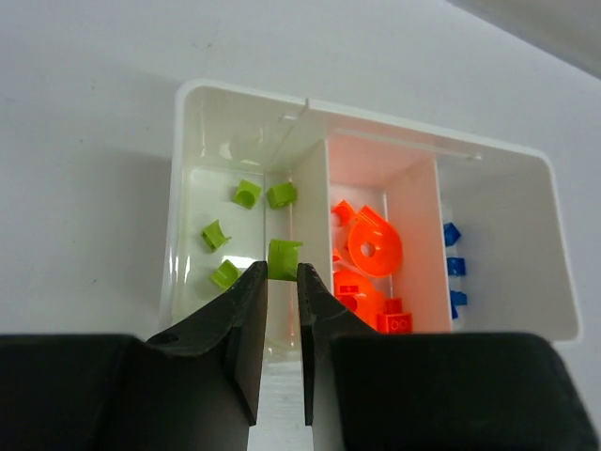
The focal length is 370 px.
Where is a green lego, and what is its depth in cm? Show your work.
Pixel: (283, 258)
Endpoints: (282, 279), (285, 241)
Size in pixels = sqrt((285 - 282)**2 + (279 - 241)**2) = 38 px
Real size ~ 1.7 cm
Distance = focal length * real size / size in pixels = 370 * 1.7 / 38 = 16.6 cm
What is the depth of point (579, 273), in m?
0.404
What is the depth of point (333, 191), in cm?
30.2
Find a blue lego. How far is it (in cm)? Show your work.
Pixel: (452, 232)
Endpoints: (451, 222), (453, 245)
Size in pixels = sqrt((453 - 451)**2 + (245 - 222)**2) = 23 px
Real size ~ 2.1 cm
Distance = focal length * real size / size in pixels = 370 * 2.1 / 23 = 33.8 cm
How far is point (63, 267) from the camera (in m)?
0.224
